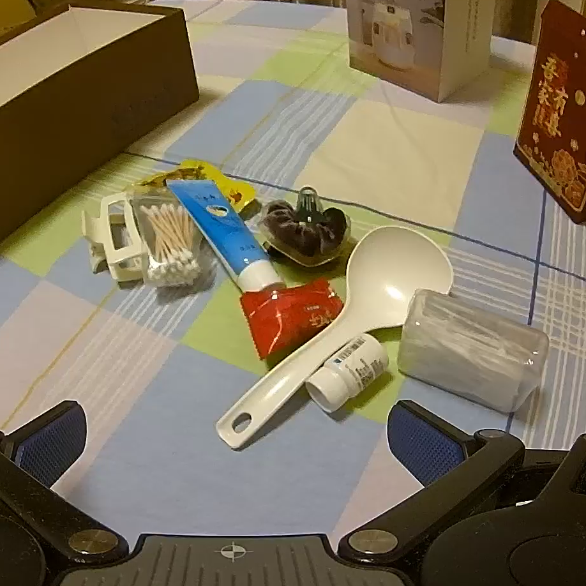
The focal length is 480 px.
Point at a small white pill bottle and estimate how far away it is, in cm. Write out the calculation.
Location: (346, 372)
Endpoints: (315, 401), (381, 344)
Size in pixels = sqrt((381 - 315)**2 + (401 - 344)**2) = 87 px
Real size ~ 5.1 cm
Depth = focal length * real size / size in pixels = 480 * 5.1 / 87 = 28.1 cm
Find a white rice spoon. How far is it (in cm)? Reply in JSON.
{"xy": [341, 324], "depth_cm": 29.5}
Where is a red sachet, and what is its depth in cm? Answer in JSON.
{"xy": [288, 315], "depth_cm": 29.2}
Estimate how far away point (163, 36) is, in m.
0.450
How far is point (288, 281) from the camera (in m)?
0.346
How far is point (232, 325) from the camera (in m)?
0.330
